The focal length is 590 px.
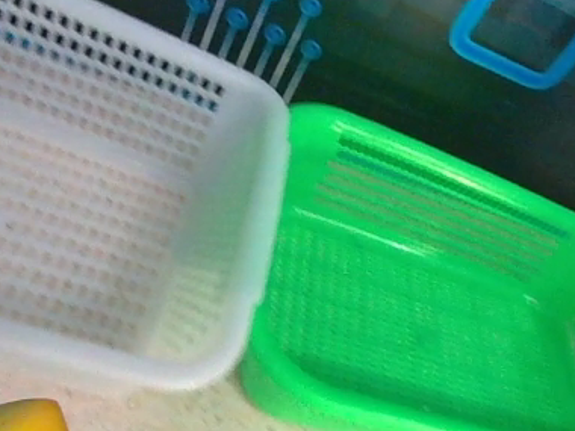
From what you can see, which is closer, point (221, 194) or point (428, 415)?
point (428, 415)

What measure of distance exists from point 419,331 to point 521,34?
0.298m

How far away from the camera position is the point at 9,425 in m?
0.085

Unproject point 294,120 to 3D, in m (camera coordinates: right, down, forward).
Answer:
(0.006, -0.073, 0.453)

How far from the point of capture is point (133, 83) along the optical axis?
0.453 metres

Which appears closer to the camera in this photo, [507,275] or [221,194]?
[221,194]

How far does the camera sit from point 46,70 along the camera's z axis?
0.450 m

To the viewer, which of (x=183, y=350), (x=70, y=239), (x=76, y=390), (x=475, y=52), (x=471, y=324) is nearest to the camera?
(x=183, y=350)

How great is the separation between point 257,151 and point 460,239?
0.237 meters

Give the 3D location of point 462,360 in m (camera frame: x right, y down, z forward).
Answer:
(0.148, 0.123, 0.484)

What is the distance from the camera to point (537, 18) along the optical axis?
20.81 inches

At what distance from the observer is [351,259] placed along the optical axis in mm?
512

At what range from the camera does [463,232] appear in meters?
0.542

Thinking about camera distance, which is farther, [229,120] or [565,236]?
[565,236]

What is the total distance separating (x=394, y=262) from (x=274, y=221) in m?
0.203

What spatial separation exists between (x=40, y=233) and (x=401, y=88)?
0.358 m

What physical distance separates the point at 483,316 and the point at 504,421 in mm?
103

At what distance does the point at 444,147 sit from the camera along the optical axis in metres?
0.637

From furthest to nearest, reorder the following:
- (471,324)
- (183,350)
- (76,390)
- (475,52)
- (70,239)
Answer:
(475,52), (471,324), (70,239), (76,390), (183,350)

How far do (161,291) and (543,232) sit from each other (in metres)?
0.356

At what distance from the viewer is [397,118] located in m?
0.611

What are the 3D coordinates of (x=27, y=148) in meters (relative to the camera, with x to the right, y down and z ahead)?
(-0.188, -0.049, 0.451)

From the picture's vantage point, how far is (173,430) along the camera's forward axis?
36.3cm
